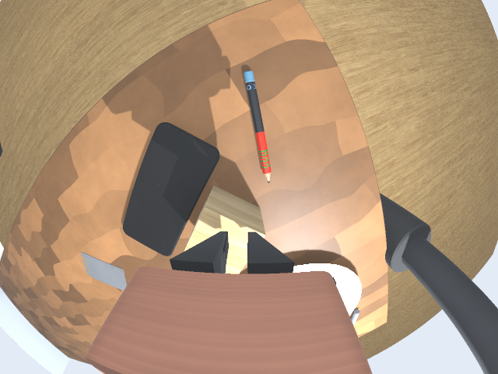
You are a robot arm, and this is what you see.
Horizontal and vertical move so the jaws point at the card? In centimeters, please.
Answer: left: 22.0 and down: 12.0
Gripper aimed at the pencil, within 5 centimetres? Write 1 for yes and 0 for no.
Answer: 0
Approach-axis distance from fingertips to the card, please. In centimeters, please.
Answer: 5.4
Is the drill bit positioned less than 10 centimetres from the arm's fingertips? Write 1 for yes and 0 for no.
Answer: 0
